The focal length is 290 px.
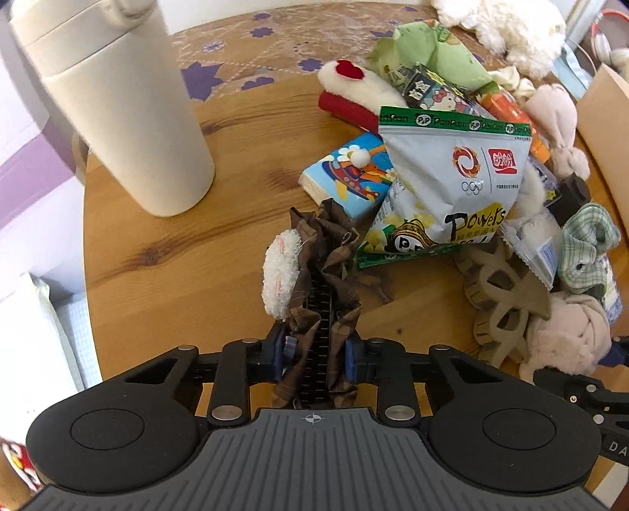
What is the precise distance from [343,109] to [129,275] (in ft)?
0.646

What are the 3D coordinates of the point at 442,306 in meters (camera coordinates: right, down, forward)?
(0.086, 0.033, 0.182)

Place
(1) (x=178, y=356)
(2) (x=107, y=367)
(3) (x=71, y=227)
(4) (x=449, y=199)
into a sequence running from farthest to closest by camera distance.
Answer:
(3) (x=71, y=227)
(2) (x=107, y=367)
(4) (x=449, y=199)
(1) (x=178, y=356)

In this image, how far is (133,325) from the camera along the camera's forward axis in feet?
0.551

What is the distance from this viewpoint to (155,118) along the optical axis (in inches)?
4.66

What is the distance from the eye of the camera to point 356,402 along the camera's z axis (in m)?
0.156

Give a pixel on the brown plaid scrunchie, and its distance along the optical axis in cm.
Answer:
(326, 252), 13.8 cm

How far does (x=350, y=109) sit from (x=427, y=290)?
140 mm

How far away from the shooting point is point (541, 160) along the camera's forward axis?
0.197 metres

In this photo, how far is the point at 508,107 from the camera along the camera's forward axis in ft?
0.645

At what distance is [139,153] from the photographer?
0.129 m

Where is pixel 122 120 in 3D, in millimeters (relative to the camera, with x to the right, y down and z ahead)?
(-90, -64, 104)

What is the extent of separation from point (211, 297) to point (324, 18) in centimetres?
38.3

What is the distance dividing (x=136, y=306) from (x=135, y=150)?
0.343 feet

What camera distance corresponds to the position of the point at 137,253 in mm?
184

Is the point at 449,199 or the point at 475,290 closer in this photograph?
the point at 449,199

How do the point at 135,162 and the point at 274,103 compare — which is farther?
the point at 274,103

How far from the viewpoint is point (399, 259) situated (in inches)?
7.19
